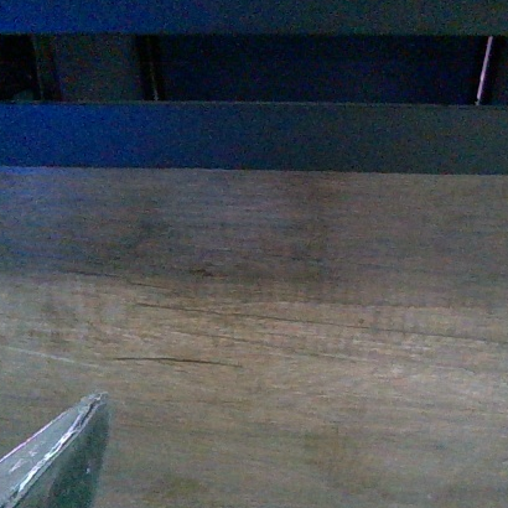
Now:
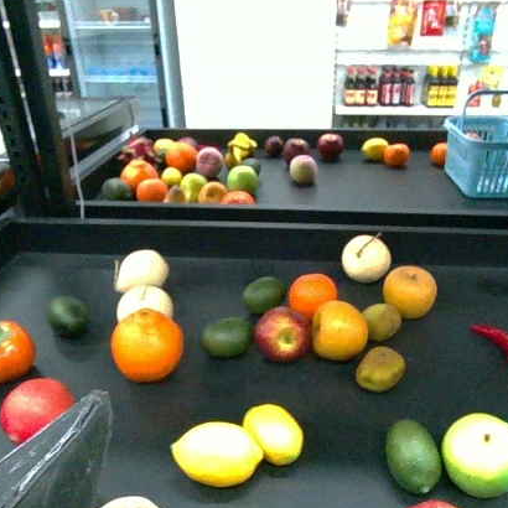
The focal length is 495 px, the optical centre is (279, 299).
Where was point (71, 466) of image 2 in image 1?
on the gripper
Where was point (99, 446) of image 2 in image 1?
on the gripper
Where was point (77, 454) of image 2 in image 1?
on the gripper
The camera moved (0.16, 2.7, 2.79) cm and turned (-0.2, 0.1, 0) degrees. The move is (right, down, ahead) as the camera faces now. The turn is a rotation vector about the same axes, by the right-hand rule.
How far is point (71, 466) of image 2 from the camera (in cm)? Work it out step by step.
In image 1: it moves with the camera, so can't triangulate
Estimated depth ≈ 8.3 cm
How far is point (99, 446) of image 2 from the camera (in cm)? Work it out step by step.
In image 1: it moves with the camera, so can't triangulate
Estimated depth ≈ 9.4 cm
